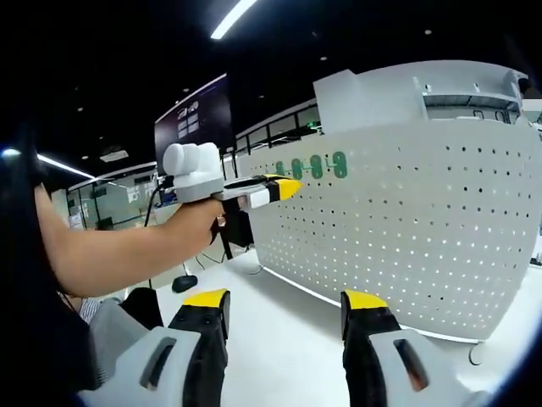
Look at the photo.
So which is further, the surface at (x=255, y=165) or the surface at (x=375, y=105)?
the surface at (x=375, y=105)
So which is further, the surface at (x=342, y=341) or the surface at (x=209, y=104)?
the surface at (x=209, y=104)
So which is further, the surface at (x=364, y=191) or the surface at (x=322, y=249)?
the surface at (x=322, y=249)
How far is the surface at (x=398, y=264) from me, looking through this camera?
about 0.241 metres
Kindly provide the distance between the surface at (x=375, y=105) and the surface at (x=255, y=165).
about 2.638 metres
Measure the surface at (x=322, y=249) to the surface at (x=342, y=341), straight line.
about 0.202 metres
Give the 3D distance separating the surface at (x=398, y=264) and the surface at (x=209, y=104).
about 0.821 metres
